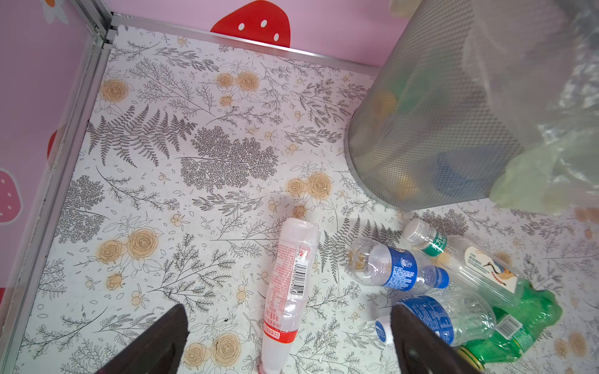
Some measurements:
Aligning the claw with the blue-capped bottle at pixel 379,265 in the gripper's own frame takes 12.3 cm to the right and 11.8 cm down.
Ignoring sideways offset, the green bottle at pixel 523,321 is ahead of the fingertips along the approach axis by 12.9 cm.
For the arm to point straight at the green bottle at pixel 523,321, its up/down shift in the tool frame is 19.7 cm down.
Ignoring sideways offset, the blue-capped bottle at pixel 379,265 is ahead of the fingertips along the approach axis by 15.2 cm.
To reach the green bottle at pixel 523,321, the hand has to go right.
